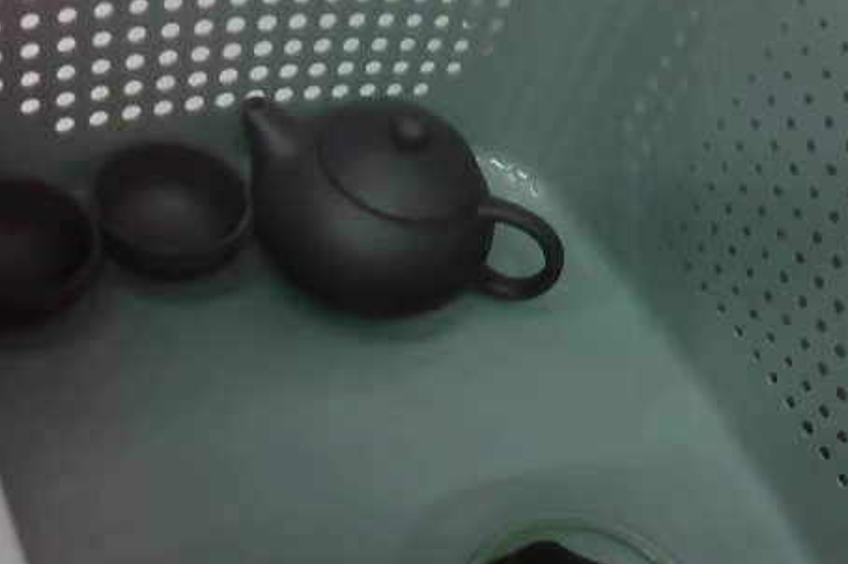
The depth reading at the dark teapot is 14.5 inches.
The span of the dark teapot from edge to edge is 3.7 inches.
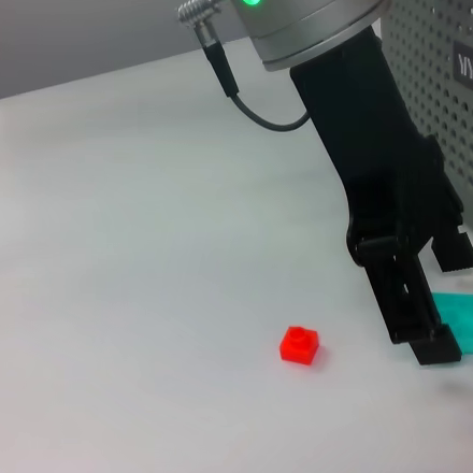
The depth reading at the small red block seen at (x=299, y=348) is 12.9 inches.
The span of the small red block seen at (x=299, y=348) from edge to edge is 0.7 inches.
